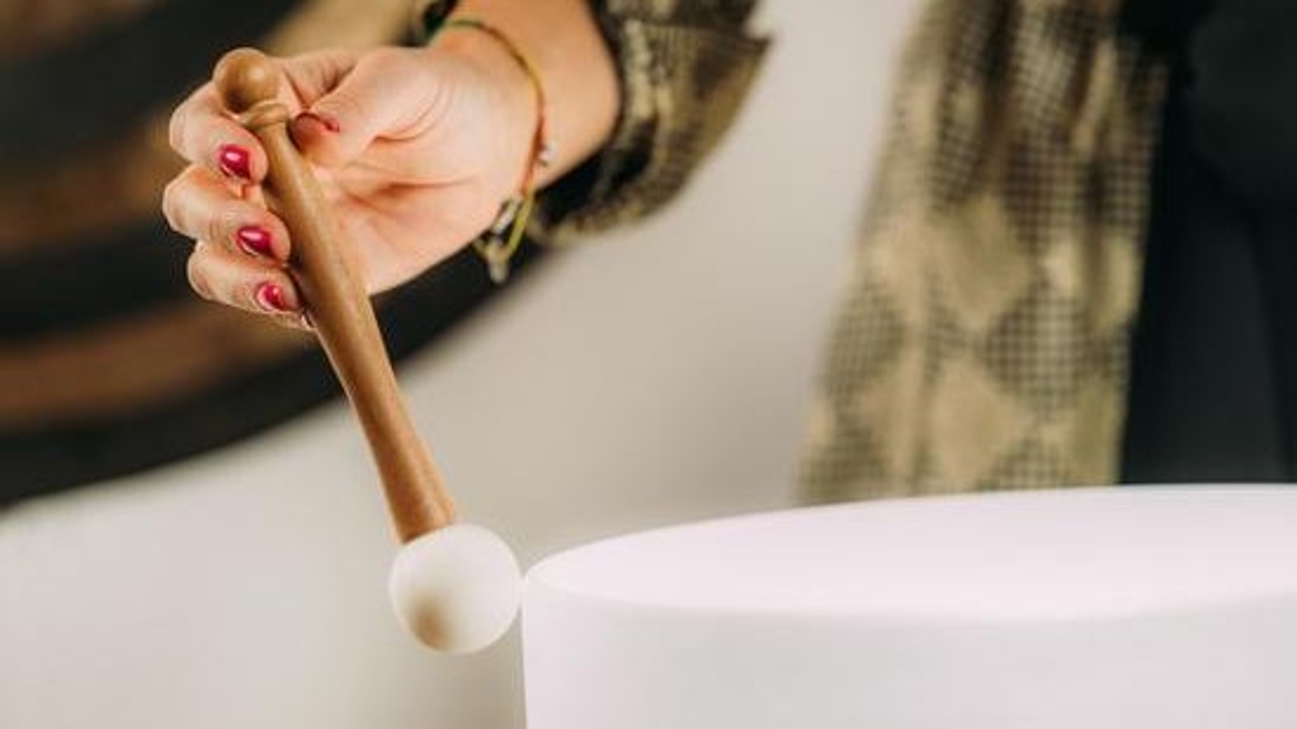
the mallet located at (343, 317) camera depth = 0.841 m.
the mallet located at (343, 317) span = 0.214 m.
